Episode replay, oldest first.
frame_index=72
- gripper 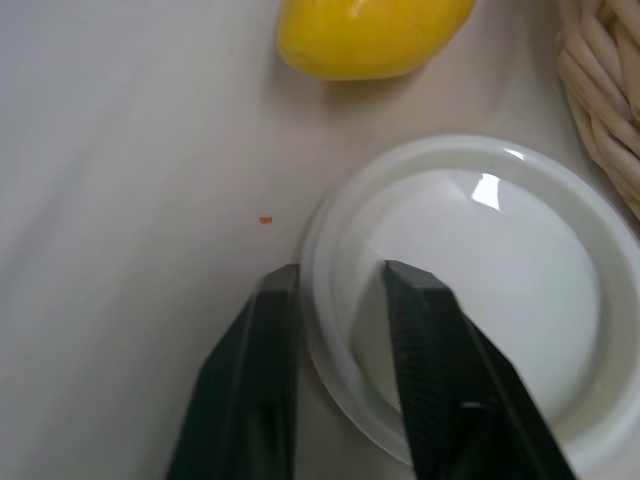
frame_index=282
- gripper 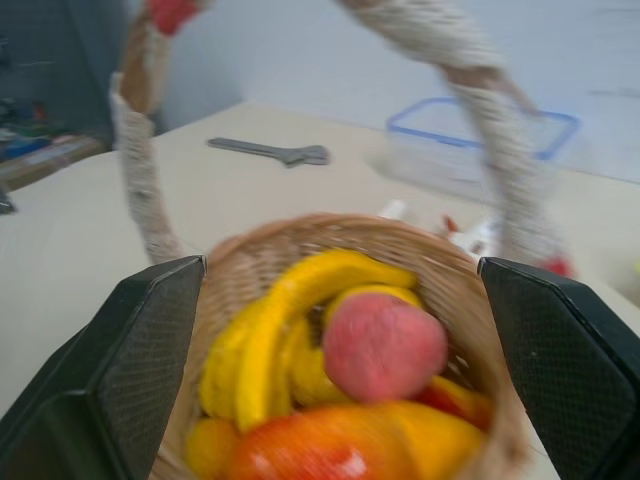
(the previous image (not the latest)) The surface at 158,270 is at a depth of 12 centimeters.
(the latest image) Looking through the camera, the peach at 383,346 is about 20 centimeters away.
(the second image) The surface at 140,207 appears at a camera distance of 18 centimeters.
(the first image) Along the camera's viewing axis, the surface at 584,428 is 9 centimeters out.
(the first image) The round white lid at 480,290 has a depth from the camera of 11 centimeters.
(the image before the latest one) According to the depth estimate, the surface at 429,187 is 12 centimeters from the camera.
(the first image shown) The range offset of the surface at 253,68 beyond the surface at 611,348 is 5 centimeters.
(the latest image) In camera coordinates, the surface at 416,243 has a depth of 28 centimeters.
